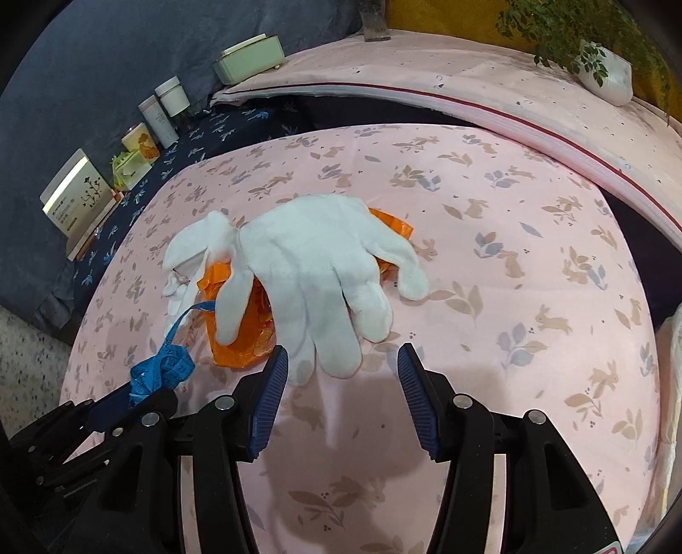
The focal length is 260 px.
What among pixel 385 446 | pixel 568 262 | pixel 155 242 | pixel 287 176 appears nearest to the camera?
pixel 385 446

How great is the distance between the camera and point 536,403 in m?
0.108

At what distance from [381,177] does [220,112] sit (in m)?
0.756

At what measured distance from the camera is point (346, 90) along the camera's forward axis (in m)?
0.333

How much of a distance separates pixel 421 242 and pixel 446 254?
0.065ft

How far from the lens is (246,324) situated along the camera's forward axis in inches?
6.12

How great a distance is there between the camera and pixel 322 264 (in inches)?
5.72

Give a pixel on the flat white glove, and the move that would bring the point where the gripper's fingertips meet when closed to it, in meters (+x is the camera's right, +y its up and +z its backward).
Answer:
(316, 264), offset (-0.016, 0.048, -0.016)

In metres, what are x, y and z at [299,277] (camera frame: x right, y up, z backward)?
(-0.024, 0.005, -0.146)

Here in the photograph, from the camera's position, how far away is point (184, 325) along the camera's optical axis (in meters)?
0.168

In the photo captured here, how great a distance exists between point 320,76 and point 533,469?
529 mm

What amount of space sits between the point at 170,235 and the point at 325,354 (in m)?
0.269

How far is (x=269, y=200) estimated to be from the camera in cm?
24.3

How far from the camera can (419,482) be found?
0.105 meters

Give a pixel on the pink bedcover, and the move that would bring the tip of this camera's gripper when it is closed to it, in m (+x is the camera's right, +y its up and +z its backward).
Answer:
[533, 277], offset (0.128, 0.042, -0.016)

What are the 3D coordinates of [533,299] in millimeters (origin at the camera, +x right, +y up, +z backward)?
(123, -9, -138)

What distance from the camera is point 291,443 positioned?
0.130 meters

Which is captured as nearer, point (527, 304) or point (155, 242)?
point (527, 304)

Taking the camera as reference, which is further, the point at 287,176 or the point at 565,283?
the point at 287,176
